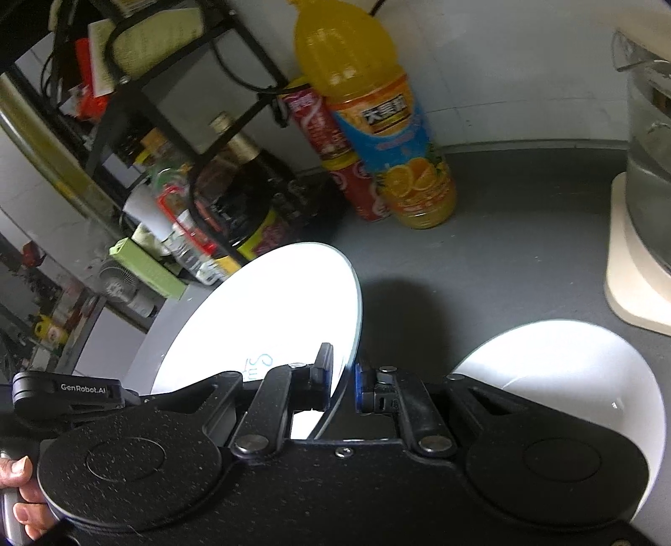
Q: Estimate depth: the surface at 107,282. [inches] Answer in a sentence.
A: It's 45.6in away.
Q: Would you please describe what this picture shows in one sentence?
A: A black gripper holds a tilted white dish over a grey kitchen counter, with another white dish, a drink bottle, cans and a rack of condiments nearby.
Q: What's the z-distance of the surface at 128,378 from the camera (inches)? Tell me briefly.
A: 20.5in.
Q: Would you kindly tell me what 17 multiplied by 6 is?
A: 17 multiplied by 6 is 102.
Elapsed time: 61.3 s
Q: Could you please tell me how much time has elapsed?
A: The elapsed time is 61.3 seconds.
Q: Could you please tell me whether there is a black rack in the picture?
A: Yes, there is a black rack at the upper left.
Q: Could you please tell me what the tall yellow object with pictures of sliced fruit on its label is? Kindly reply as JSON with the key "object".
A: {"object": "bottle of orange drink"}
